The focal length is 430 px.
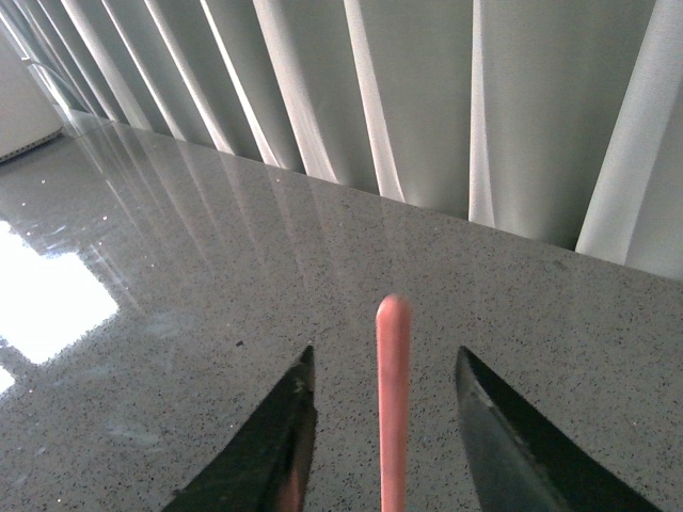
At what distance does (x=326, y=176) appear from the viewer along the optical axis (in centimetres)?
64.5

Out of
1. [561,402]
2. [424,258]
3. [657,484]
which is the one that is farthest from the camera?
[424,258]

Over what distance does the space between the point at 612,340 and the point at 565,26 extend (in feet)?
0.827

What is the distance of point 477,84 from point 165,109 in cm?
70.5

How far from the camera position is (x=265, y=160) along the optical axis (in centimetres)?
73.9

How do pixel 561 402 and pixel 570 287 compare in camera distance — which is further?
pixel 570 287

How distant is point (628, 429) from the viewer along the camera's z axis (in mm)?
290

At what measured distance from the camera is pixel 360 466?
314 millimetres

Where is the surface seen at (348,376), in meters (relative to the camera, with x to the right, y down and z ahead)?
(0.006, 0.102, 0.377)

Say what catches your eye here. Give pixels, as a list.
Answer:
- chopstick [392,401]

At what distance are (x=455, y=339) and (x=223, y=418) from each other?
216 mm

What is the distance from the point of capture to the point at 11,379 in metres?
0.463

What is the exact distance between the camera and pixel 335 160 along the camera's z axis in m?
0.604

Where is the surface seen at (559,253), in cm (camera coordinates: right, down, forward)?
(22.2, -0.8, 43.0)

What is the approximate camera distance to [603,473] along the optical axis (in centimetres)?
6.2

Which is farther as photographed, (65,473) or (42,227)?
(42,227)

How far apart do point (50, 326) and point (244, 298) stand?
255mm

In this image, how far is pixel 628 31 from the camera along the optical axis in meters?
0.309
